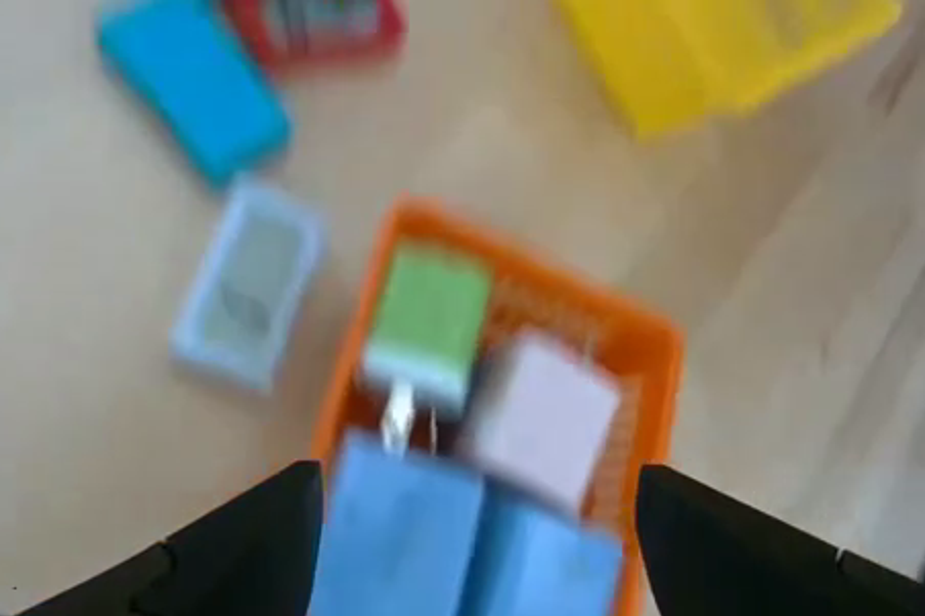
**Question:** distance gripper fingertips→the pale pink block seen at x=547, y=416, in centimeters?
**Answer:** 10.1 centimeters.

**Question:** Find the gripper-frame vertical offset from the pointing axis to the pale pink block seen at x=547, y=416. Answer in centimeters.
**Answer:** Down by 2.7 centimeters.

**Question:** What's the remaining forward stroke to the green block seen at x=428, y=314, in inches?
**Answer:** 3.3 inches.

